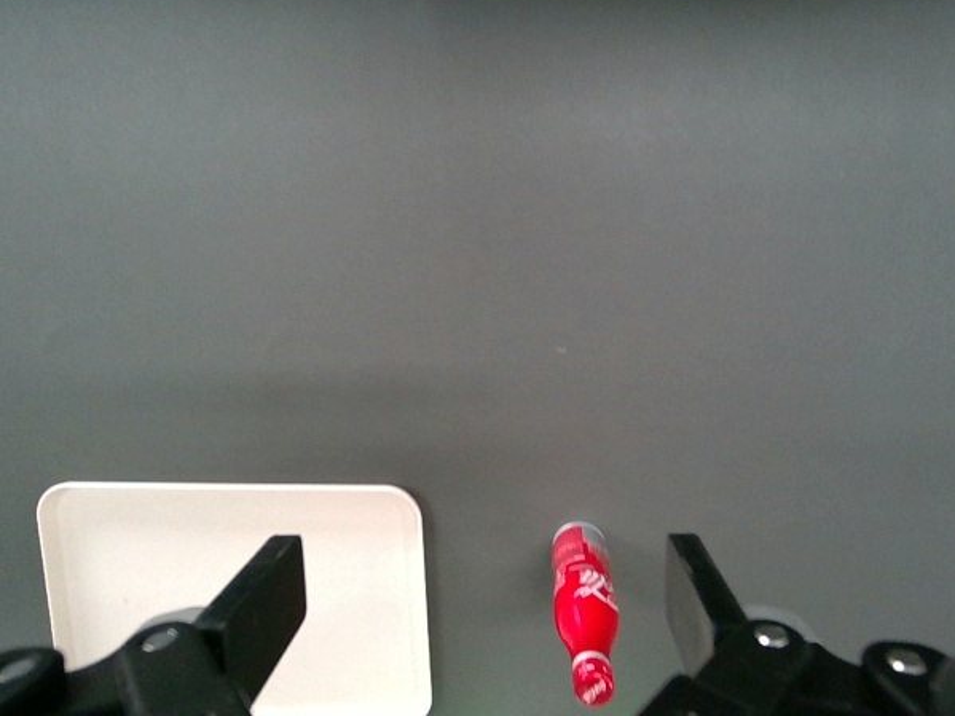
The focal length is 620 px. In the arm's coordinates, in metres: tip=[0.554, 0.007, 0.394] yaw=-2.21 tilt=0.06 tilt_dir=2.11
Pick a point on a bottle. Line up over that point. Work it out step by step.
Bottle: at (585, 613)
Spot straight below the gripper: (519, 309)
Offset right in the image ≈ 0.050 m
Offset up in the image ≈ -0.218 m
Image right, in the arm's axes = (cos(yaw), sin(yaw)) = (cos(-2.21), sin(-2.21)) = (-0.597, -0.803)
Image up, in the arm's axes = (-sin(yaw), cos(yaw)) = (0.803, -0.597)
Move = offset right * image right + offset up * image up = 0.050 * (-0.597, -0.803) + (-0.218) * (0.803, -0.597) = (-0.205, 0.090) m
Goal = tip + move = (0.554, 0.007) + (-0.205, 0.090) = (0.349, 0.097) m
Distance to move = sqrt((-0.205)^2 + 0.090^2) = 0.224 m
Lined up already (within 0.02 m)? 0.224 >= 0.02, so no
